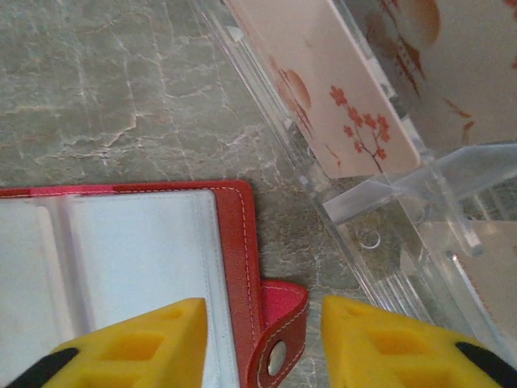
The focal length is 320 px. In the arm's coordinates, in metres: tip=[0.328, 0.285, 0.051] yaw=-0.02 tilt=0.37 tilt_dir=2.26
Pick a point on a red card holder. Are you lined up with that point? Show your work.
Red card holder: pixel (268, 309)
Spot straight below the gripper: (282, 267)
Gap right in the image ≈ -0.005 m
Gap up in the image ≈ -0.017 m
Image right, in the arm's axes = (cos(yaw), sin(yaw)) = (cos(-0.02), sin(-0.02)) = (1.000, -0.020)
Image up, in the arm's axes = (-sin(yaw), cos(yaw)) = (0.020, 1.000)
Move = gap right * image right + gap up * image up = -0.005 * (1.000, -0.020) + (-0.017) * (0.020, 1.000) = (-0.005, -0.017) m
New position = tip + move = (0.328, 0.285) + (-0.005, -0.017) = (0.323, 0.268) m
Distance to move = sqrt((-0.005)^2 + (-0.017)^2) = 0.018 m
Lined up (within 0.02 m)? 0.018 < 0.02, so yes
